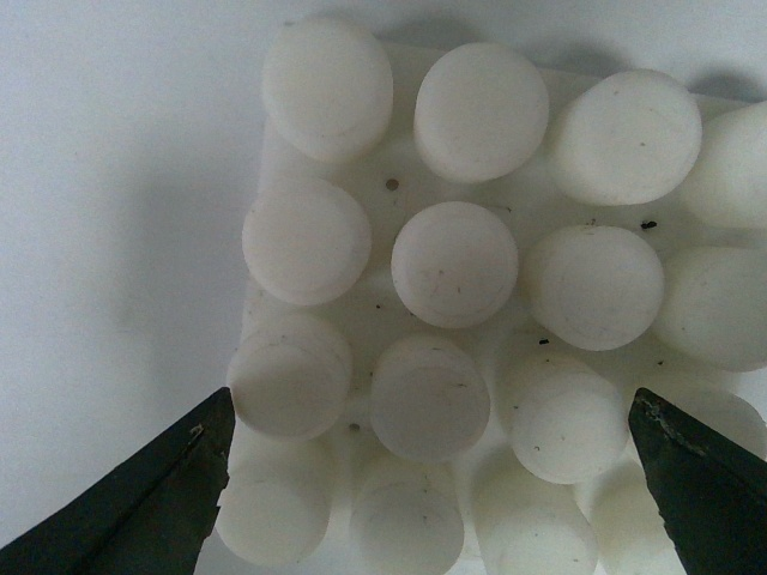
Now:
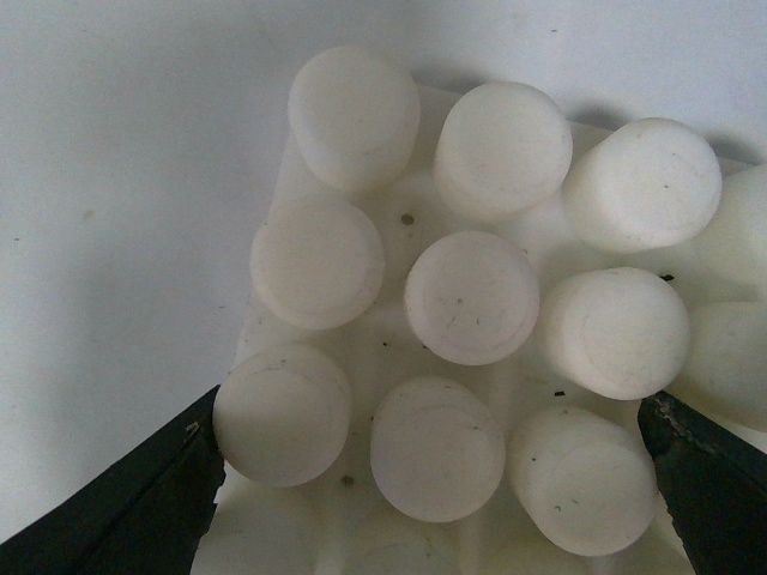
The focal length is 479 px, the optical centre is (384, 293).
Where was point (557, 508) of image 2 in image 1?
moved
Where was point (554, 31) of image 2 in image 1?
out of view
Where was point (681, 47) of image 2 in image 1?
out of view
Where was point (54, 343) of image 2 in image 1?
out of view
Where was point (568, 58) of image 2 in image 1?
out of view
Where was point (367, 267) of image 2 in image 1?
moved
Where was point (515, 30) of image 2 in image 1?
out of view
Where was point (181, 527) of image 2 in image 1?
on the gripper
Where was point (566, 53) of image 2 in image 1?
out of view
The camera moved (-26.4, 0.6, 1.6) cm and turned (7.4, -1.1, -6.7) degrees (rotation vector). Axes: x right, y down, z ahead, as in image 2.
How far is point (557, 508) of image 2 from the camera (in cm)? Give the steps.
Same point in image 1: it moved, so can't triangulate
Estimated depth ≈ 8.6 cm
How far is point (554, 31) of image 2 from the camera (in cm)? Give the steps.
Same point in image 1: out of view, so can't triangulate
Estimated depth ≈ 11.3 cm
